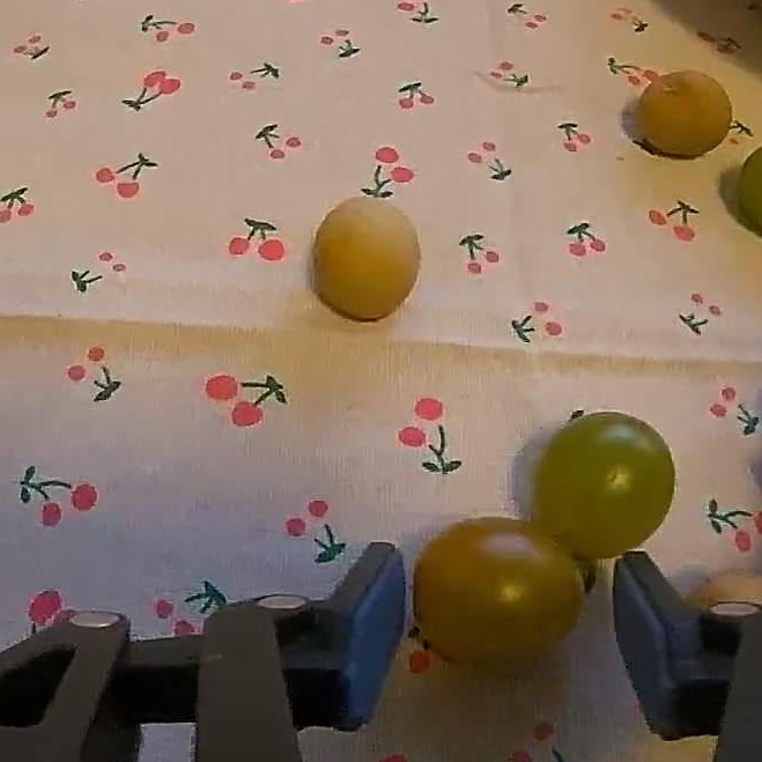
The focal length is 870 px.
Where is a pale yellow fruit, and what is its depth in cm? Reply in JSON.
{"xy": [362, 243], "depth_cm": 19.0}
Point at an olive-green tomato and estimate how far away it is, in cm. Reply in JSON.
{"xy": [606, 467], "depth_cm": 17.1}
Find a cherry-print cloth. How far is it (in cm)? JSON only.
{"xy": [42, 368], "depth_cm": 17.7}
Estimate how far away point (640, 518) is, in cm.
17.3
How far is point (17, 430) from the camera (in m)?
0.167
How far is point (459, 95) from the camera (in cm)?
25.0
